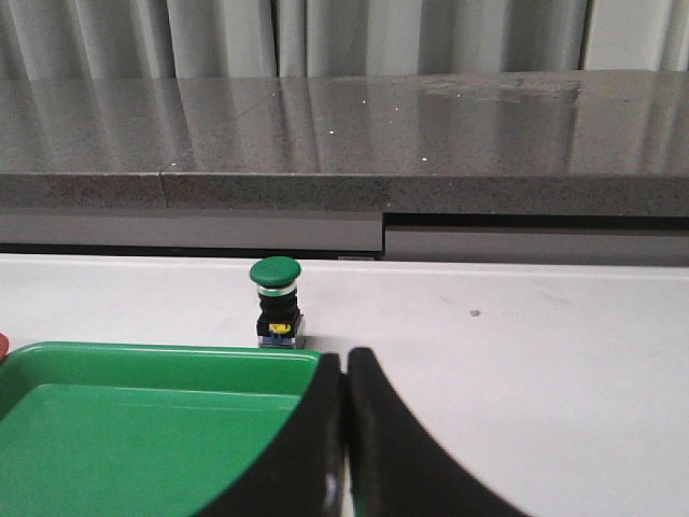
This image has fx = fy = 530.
I'm wondering how far the spot at pixel (x=304, y=180) is from the spot at pixel (x=235, y=301). Report lengths in centimeters. Roughly is fine. Return JSON.
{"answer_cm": 13}
Find the depth of the spot at pixel (x=235, y=301). Report lengths in centimeters. Roughly is fine. Return JSON.
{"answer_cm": 50}
Which has the lower depth value, the spot at pixel (x=349, y=427) or the spot at pixel (x=647, y=201)? Return JSON.
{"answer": "spot at pixel (x=349, y=427)"}
I'd like the distance from the camera to the spot at pixel (x=304, y=180). Report lengths in centimeters. Roughly is fine. Return JSON.
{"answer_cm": 52}
Which is closer: the spot at pixel (x=123, y=291), the spot at pixel (x=634, y=435)? Return JSON.
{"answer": "spot at pixel (x=634, y=435)"}
If I'm looking through this camera, how far away is the spot at pixel (x=286, y=238) in centimeters? Roughly is fine. Return JSON.
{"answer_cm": 57}
